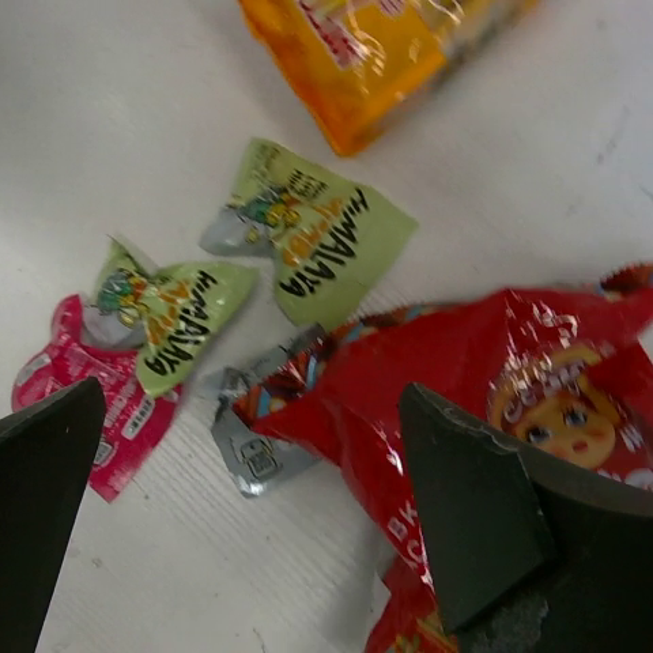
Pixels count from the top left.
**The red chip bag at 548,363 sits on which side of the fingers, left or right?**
Right

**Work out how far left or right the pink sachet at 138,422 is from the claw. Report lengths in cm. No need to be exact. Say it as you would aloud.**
Seven centimetres to the left

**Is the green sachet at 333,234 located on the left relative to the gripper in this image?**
No

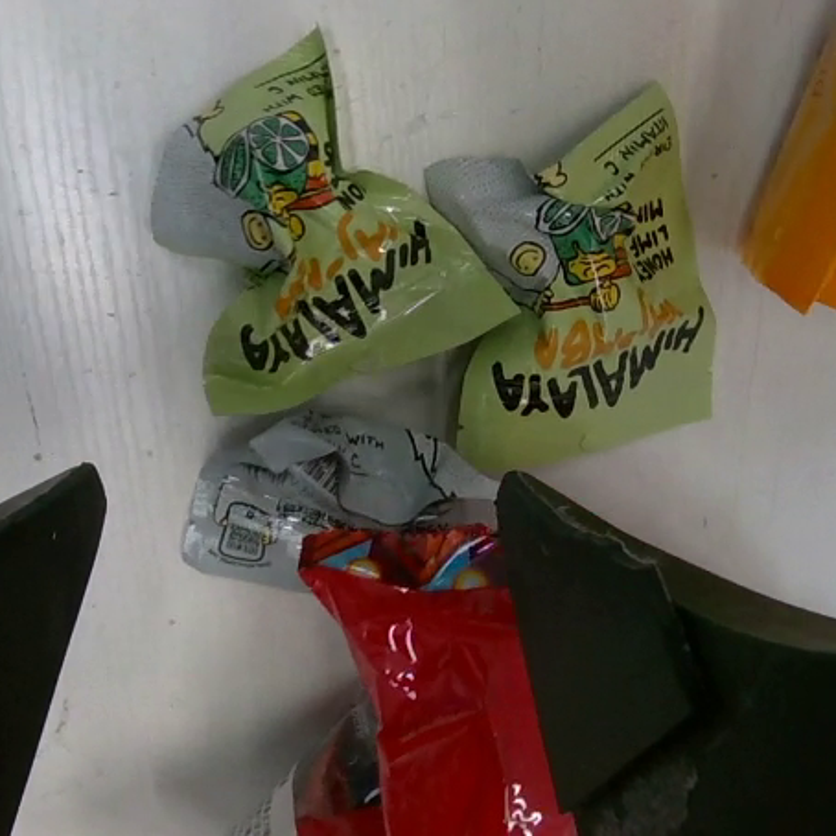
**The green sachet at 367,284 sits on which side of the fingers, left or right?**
Right

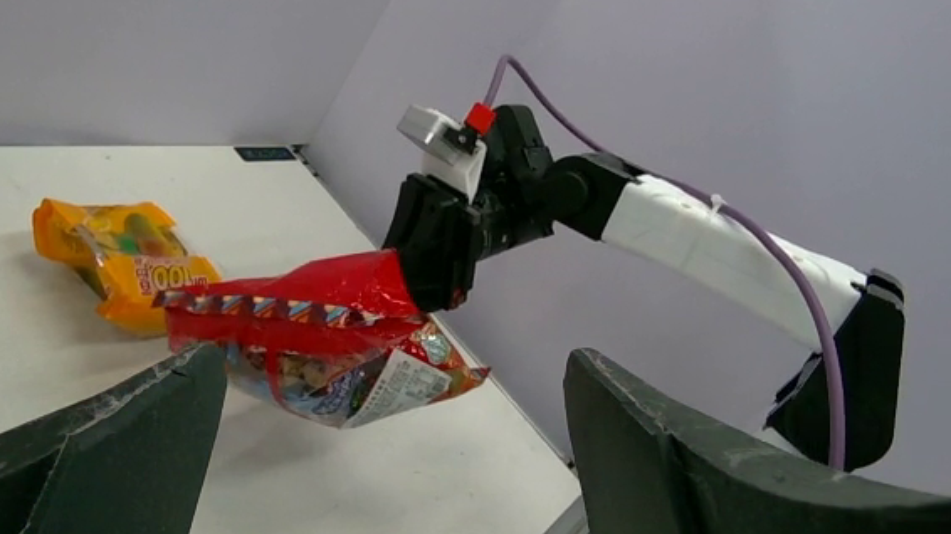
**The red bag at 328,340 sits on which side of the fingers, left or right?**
Left

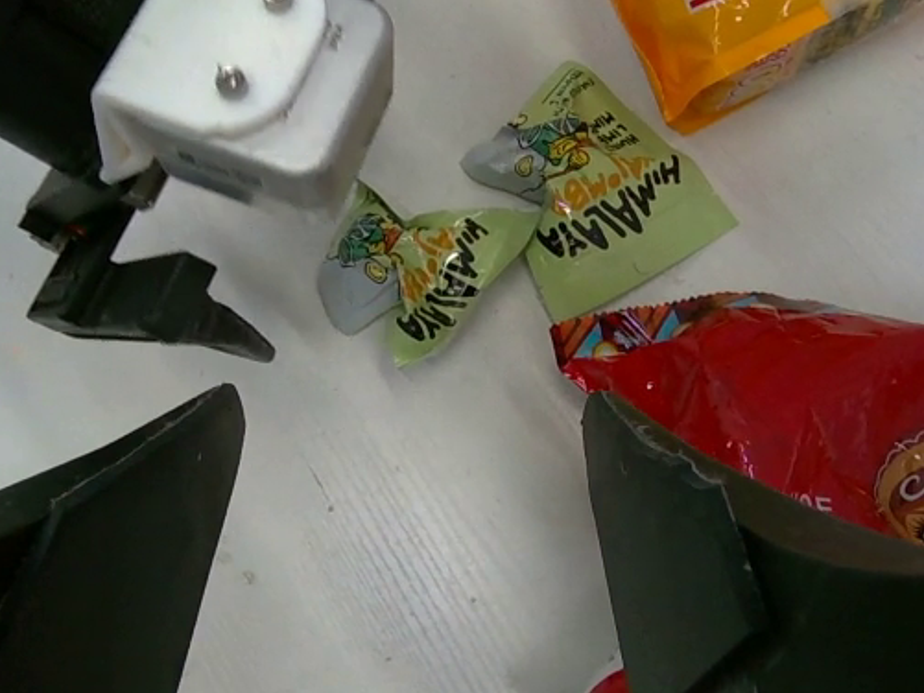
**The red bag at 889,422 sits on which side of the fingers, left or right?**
Right

